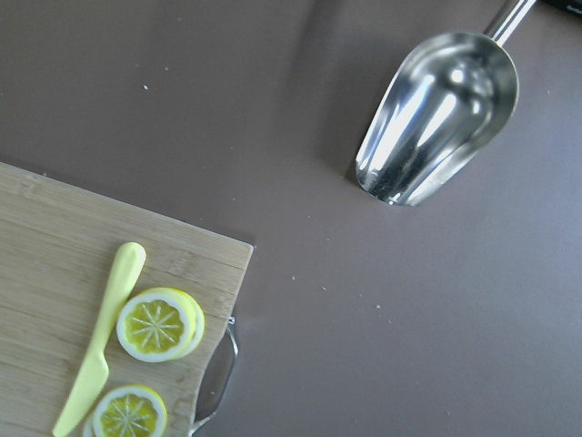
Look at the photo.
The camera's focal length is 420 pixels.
<question>Find the distance between the spot at pixel (58, 423) and the camera. I need it in inches.</question>
<answer>13.5 inches</answer>
<question>Along the viewing direction, how far away is the spot at pixel (553, 127) (inches)?</question>
<answer>15.1 inches</answer>
<question>depth from camera for the spot at pixel (344, 120)
I need it in inches.</question>
<answer>14.5 inches</answer>
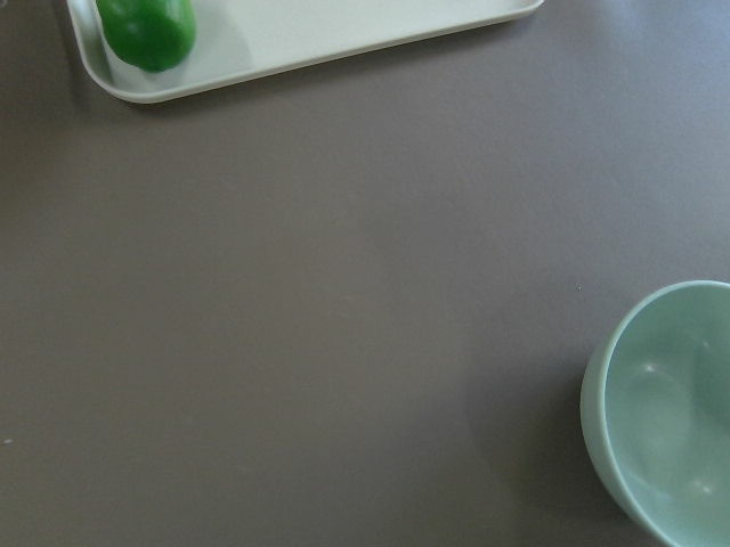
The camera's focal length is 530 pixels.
<question>Find the distance between the spot at pixel (319, 254) and the camera. I need it in inches.</question>
<answer>11.7 inches</answer>
<question>Along the viewing direction, how far away is the spot at pixel (8, 388) (inches)?</question>
<answer>10.2 inches</answer>
<question>depth from camera for the spot at pixel (520, 525)
I need it in inches.</question>
<answer>11.0 inches</answer>
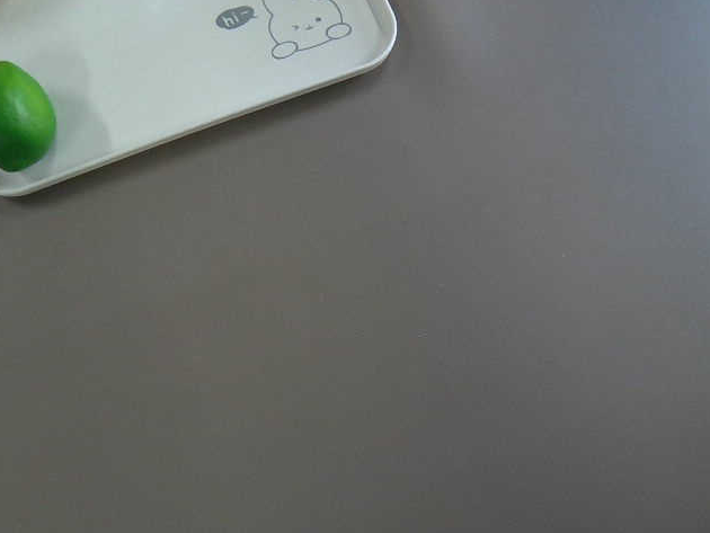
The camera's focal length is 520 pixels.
<question>Find the distance between the spot at pixel (282, 480) and the camera. I need it in inches.</question>
<answer>12.3 inches</answer>
<question>Along the viewing direction, how far away is the spot at pixel (212, 249) (inches)?</question>
<answer>13.4 inches</answer>
<question>depth from camera for the spot at pixel (9, 418)
I need it in inches.</question>
<answer>12.5 inches</answer>
